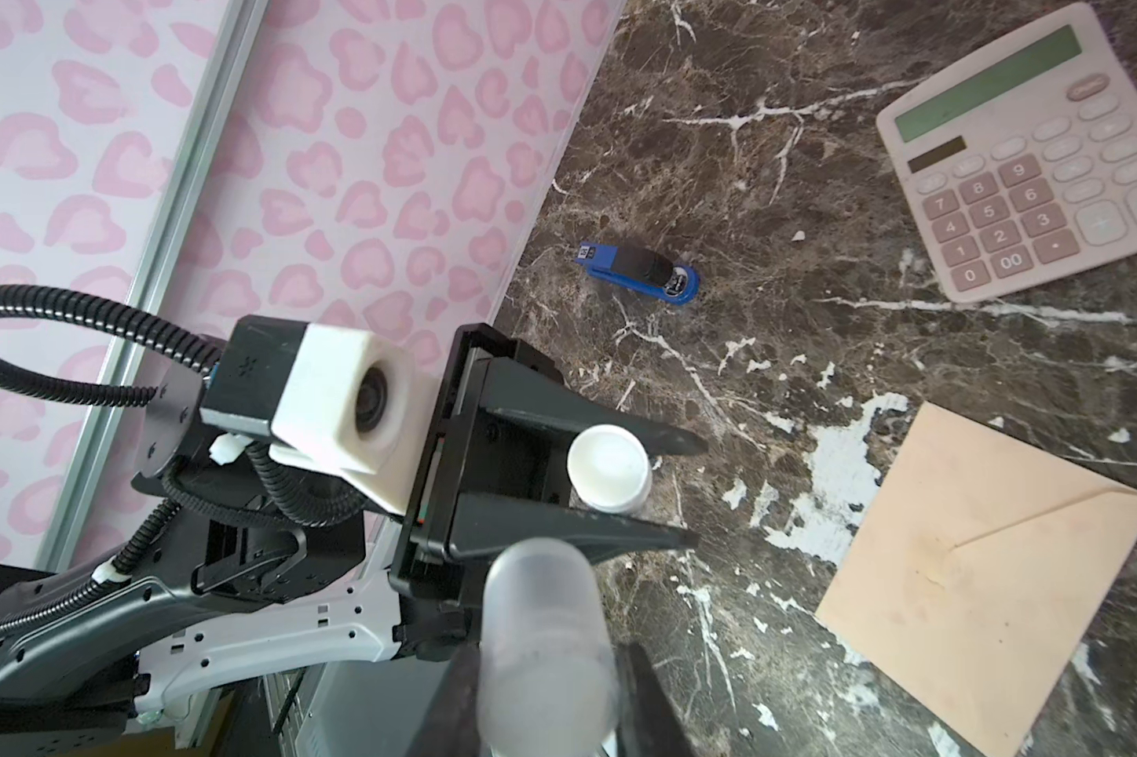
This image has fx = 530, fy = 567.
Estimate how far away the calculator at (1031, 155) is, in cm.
31.9
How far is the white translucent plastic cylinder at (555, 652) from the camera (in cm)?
8.9
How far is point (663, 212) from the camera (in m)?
0.574
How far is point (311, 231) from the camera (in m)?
0.665
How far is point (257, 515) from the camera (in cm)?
24.4
